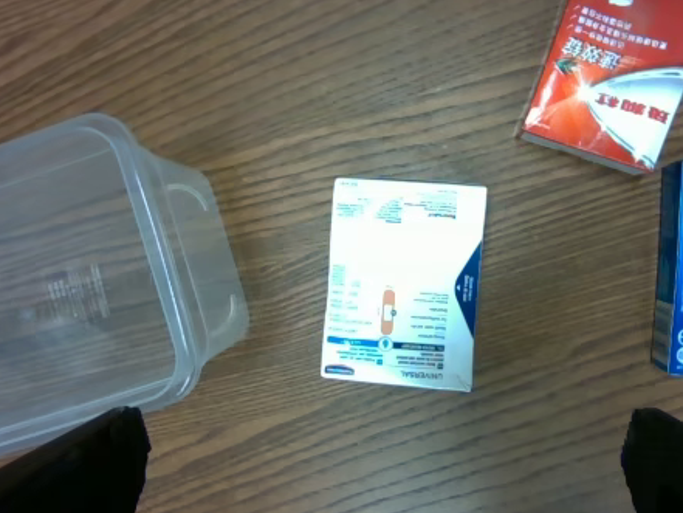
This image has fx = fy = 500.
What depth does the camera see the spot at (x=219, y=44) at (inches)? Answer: 12.6
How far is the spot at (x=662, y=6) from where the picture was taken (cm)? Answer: 24.0
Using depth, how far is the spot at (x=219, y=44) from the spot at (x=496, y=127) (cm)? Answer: 17.9
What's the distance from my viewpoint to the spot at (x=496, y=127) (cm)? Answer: 28.6
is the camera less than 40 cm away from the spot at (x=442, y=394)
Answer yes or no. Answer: Yes.
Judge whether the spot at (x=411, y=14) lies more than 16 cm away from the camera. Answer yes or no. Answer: Yes.
